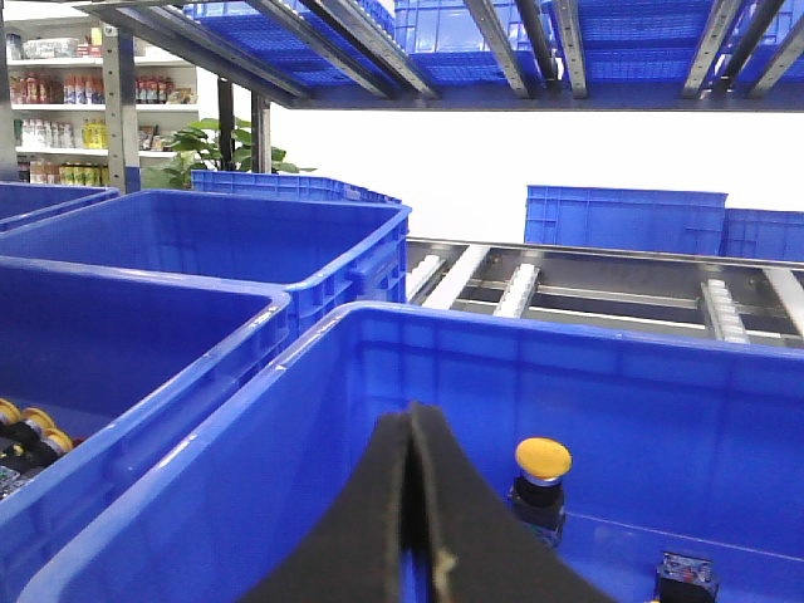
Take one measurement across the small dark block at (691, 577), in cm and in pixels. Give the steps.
Physical size ≈ 3.6 cm
Edges: (657, 577), (715, 577)
Size in the image = 715 - 657 = 58 px
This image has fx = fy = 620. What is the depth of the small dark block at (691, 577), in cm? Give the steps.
Distance from the camera = focal length · physical size / size in the image = 620 · 3.6 / 58 = 38.5 cm
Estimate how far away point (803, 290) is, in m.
0.94
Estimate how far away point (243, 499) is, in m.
0.36
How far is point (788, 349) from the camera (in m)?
0.41
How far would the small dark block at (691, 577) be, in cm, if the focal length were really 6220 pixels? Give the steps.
Distance from the camera = focal length · physical size / size in the image = 6220 · 3.6 / 58 = 386.1 cm
